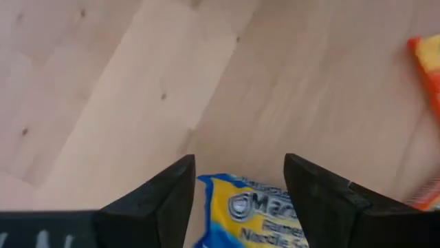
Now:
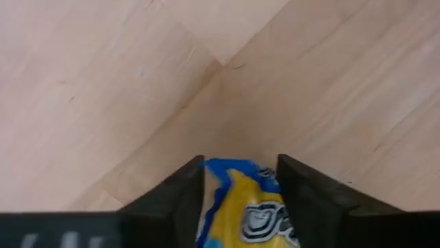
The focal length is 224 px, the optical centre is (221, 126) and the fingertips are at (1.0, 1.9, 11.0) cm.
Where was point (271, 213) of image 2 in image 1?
[247, 199]
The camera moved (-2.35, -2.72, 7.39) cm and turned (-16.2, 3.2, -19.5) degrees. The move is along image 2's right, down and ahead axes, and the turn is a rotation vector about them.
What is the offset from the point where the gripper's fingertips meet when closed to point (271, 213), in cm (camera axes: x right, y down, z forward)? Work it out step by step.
In image 1: (247, 199)
Lens distortion: small
Corrected for the turn = (247, 199) rotated by (16.2, -3.2, 19.5) degrees = (219, 136)
Shift in y = 136 - 213 = -77 px
Pixels from centre = 136 - 126 = 10 px
Depth = (focal length * move down - pixels from centre * move ahead) / shift = (224 * (-2.72) - 10 * 7.39) / (-77) = (-609.28 - 73.9) / (-77) = -683.18 / (-77) = 8.9 cm
Right of the camera = (x - centre x) * depth / focal length = (271 - 221) * 8.9 / 224 = 2.0 cm
Down from the camera = (y - centre y) * depth / focal length = (213 - 126) * 8.9 / 224 = 3.5 cm
Offset = (right, down, depth) - fingertips = (2.0, 3.5, 8.9) - (1.0, 1.9, 11.0) = (1.0, 1.6, -2.1) cm
Would the fingertips close on that exact spot? yes
